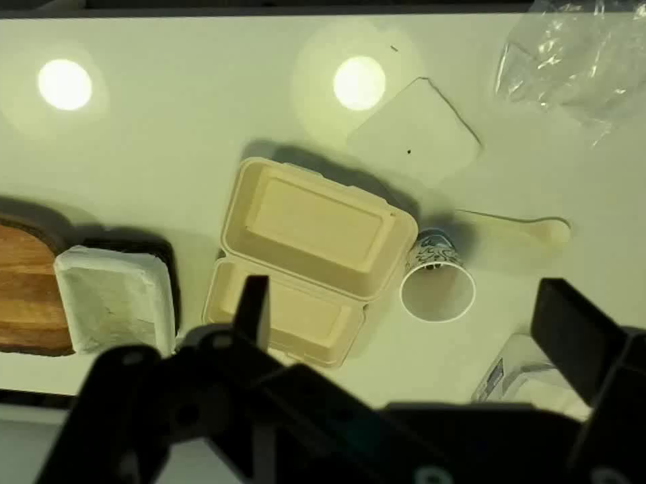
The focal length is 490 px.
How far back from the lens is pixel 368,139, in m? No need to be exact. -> I'd estimate 0.62 metres.
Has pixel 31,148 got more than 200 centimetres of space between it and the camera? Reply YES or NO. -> NO
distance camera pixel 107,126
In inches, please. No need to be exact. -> 25 inches.
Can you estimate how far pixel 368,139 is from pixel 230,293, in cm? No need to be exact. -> It comes to 32 centimetres.
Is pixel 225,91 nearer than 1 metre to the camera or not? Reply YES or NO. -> YES
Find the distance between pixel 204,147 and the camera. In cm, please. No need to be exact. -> Approximately 65 centimetres.
